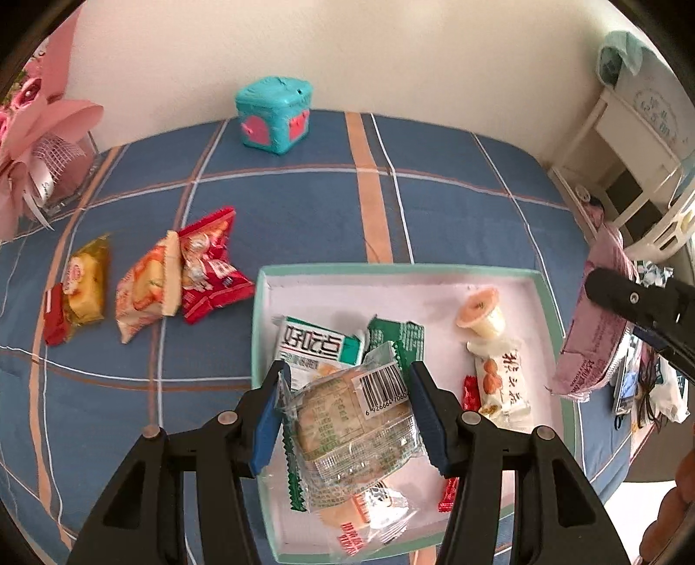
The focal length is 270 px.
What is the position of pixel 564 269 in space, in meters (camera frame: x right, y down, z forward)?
(0.313, -0.041, 0.289)

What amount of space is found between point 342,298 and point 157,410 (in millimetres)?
188

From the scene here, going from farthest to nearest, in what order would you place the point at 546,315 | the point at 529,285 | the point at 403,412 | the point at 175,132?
the point at 175,132, the point at 529,285, the point at 546,315, the point at 403,412

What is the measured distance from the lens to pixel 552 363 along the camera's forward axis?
217 mm

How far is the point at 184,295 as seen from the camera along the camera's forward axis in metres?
0.183

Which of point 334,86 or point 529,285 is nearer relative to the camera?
point 529,285

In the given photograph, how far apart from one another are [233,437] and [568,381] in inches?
6.31

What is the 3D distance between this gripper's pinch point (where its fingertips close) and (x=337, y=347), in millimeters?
51

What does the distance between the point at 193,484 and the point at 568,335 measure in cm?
27.8

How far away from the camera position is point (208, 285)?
7.40 inches

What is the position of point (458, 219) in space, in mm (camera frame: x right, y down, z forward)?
(129, -92, 283)

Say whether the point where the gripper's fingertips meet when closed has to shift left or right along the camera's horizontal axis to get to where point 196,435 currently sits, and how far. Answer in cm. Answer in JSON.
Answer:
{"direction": "left", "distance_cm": 4.8}

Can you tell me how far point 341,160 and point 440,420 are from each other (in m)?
0.304

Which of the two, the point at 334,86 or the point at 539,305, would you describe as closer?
the point at 539,305

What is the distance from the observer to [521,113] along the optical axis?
339 millimetres

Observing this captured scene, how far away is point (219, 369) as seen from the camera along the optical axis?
0.624 ft

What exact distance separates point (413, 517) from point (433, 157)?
1.371 feet

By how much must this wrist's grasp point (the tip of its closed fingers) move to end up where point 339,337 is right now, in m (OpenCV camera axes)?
(-0.005, -0.008, 0.053)

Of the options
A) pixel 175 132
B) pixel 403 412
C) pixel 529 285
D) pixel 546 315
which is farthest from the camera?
pixel 175 132

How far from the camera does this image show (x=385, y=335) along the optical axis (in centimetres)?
19.0

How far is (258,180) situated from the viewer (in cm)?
26.7

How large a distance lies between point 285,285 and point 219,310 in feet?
0.199

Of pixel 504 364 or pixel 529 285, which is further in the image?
pixel 529 285

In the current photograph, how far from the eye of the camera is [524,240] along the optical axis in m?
0.291

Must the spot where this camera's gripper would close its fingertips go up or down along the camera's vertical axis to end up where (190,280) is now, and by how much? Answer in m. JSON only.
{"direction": "up", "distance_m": 0.048}

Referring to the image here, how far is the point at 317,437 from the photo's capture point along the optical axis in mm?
91

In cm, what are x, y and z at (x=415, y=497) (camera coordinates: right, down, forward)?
(5.5, 15.9, 16.6)
